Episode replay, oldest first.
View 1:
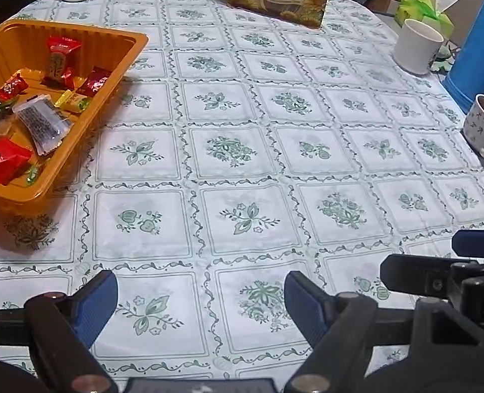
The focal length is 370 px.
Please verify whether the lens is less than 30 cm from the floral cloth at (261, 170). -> No
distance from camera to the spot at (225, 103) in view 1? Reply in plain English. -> The camera is 45.3 cm from the spot at (225, 103) in view 1.
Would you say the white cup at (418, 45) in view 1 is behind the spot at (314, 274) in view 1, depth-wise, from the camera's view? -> Yes
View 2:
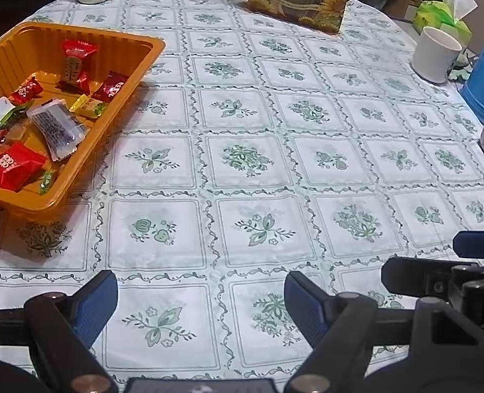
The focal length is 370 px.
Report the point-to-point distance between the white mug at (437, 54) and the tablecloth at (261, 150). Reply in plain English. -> It's about 41.7 cm.
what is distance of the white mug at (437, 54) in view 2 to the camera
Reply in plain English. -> The white mug at (437, 54) in view 2 sits about 56.9 cm away.
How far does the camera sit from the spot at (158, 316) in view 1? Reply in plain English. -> 27.1 cm, roughly.
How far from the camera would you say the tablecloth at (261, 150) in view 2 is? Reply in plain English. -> Around 41.1 cm.
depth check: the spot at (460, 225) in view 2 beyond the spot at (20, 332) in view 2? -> Yes
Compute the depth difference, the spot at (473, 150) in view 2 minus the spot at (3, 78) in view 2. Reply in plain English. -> Roughly 11.9 cm.
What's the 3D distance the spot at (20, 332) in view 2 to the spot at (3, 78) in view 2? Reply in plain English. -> Approximately 42.4 cm.
